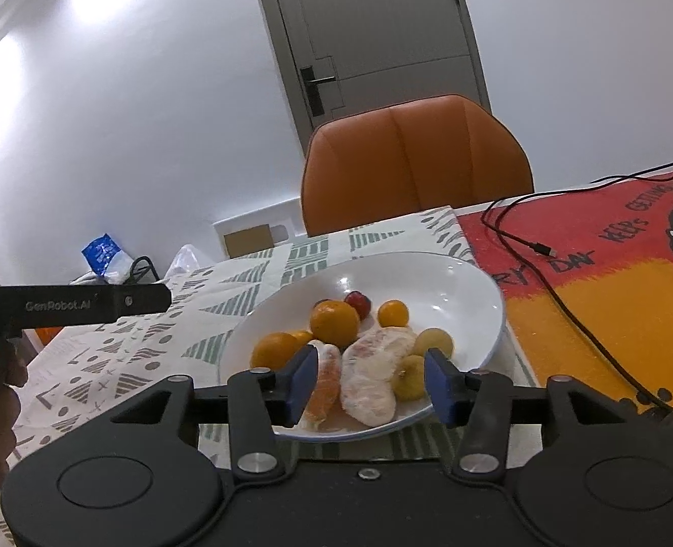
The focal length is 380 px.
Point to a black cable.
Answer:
(551, 291)

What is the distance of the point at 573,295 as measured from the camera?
0.269 metres

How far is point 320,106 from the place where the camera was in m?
1.581

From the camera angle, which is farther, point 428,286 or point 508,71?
point 508,71

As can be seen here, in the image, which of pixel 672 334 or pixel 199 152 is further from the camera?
pixel 199 152

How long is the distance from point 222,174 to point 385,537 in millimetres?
1853

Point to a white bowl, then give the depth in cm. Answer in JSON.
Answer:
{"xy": [460, 284], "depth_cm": 27.7}

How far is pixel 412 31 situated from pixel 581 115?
0.930 metres

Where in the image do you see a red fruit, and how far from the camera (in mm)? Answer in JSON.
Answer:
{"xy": [359, 303], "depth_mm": 312}

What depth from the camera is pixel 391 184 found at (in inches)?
30.24

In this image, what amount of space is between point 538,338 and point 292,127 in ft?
5.231

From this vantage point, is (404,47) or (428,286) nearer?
(428,286)

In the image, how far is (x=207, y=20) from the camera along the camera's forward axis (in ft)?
4.619

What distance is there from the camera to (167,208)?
1.816 meters

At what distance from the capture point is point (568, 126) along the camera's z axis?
0.922 metres

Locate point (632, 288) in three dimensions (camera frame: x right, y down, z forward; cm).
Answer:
(24.8, 1.5, 24.7)

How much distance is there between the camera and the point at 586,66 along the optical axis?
2.315ft

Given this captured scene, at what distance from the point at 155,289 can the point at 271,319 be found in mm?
127

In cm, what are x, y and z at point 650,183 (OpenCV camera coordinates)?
(46.8, -13.4, 40.9)

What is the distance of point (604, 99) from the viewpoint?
689 millimetres
